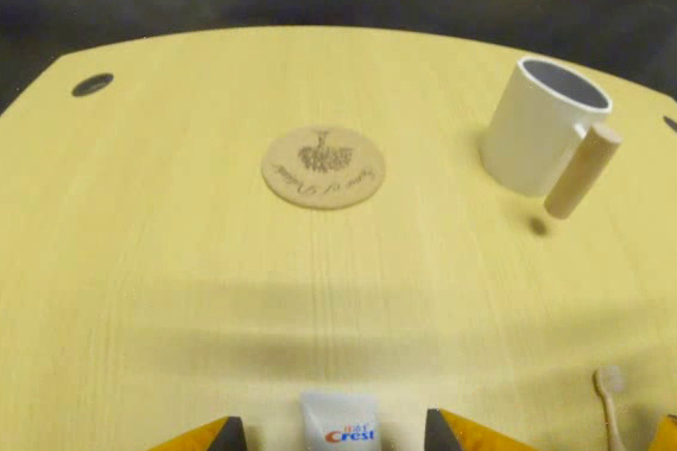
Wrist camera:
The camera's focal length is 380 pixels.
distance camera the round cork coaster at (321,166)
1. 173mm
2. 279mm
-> 2
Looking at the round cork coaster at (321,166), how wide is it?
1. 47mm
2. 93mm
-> 2
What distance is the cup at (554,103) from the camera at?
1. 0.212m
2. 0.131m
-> 1
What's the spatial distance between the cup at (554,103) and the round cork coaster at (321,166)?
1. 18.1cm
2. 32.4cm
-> 1
